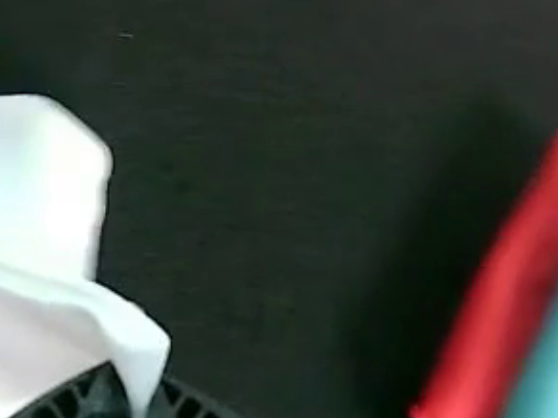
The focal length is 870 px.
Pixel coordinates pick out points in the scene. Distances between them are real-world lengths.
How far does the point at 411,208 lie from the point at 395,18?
0.080m

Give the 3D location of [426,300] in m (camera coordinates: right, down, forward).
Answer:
(0.056, 0.035, 0.346)

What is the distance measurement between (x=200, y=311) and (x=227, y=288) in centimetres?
1.4

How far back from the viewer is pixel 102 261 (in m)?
0.322

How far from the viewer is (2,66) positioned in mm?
332

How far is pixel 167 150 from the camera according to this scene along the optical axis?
13.30 inches

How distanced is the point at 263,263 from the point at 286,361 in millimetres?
38

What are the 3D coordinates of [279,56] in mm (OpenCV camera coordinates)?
(0, -61, 357)

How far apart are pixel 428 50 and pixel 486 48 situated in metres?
0.024

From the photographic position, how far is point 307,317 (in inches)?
13.16

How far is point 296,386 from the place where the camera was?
32.7cm

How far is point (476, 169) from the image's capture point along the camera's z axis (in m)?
0.363

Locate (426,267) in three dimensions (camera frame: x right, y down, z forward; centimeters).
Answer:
(5.7, 2.3, 34.9)

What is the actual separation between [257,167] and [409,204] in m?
0.062

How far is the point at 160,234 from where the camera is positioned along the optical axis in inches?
12.96

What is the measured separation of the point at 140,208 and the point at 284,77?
79 millimetres

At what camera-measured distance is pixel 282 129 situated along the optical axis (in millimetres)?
350

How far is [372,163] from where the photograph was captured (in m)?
0.355
